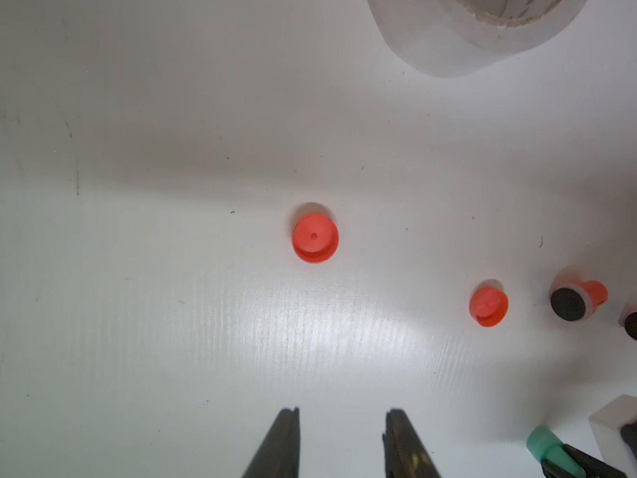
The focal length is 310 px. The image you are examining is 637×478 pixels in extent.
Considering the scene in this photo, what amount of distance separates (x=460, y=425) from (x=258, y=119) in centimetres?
25.2

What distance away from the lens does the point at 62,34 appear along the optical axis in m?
0.142

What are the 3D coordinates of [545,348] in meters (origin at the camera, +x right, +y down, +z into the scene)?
(0.182, 0.082, 0.228)

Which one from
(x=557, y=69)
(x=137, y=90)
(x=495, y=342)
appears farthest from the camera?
(x=495, y=342)

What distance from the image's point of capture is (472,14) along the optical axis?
0.121 metres

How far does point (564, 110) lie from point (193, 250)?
23.8cm

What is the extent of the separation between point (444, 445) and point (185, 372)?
0.202 metres

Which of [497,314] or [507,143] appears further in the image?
[497,314]

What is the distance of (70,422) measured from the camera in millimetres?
180

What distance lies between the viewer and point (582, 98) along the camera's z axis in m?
0.186

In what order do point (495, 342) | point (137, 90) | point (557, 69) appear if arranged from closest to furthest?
point (137, 90)
point (557, 69)
point (495, 342)

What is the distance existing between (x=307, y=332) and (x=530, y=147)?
17.9 centimetres

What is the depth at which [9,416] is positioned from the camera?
174mm

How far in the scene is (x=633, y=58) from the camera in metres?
0.186

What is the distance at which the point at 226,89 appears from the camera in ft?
0.510

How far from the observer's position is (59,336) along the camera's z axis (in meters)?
0.169

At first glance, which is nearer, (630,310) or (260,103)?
(260,103)

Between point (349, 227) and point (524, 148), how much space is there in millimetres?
122

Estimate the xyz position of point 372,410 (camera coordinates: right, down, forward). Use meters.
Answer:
(0.039, 0.115, 0.212)

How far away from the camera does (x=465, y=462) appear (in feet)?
0.793

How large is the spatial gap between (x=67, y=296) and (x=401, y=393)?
0.208 meters

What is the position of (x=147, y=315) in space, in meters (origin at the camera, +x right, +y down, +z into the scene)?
(-0.092, 0.039, 0.173)
